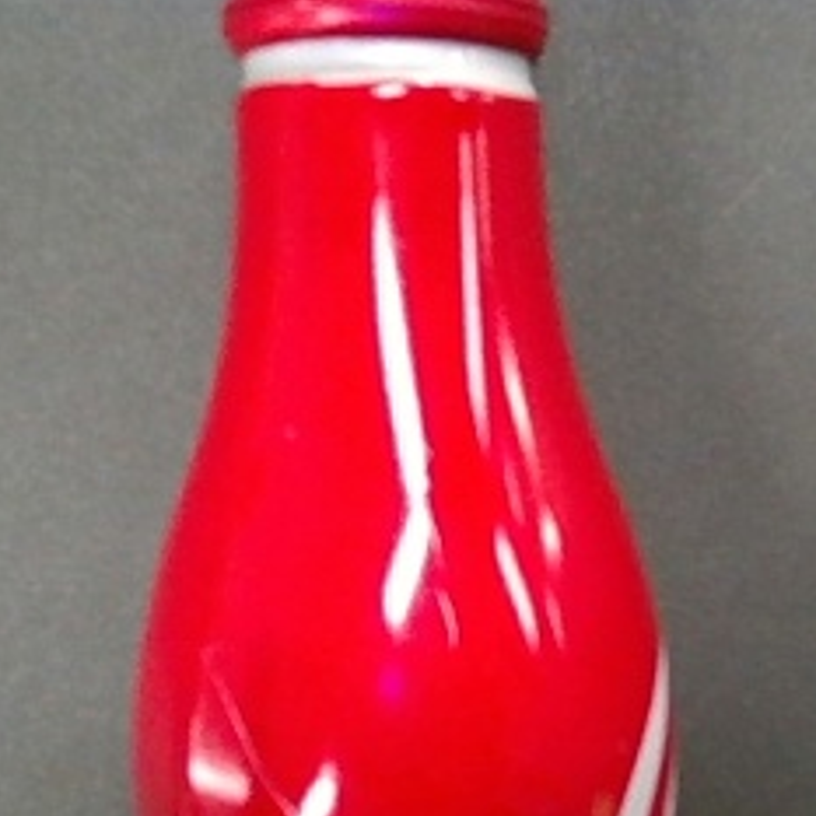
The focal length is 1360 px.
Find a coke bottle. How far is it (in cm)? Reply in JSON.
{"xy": [400, 723], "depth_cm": 10.8}
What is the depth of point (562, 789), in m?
0.113
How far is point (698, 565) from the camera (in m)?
0.155
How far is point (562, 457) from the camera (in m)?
0.117
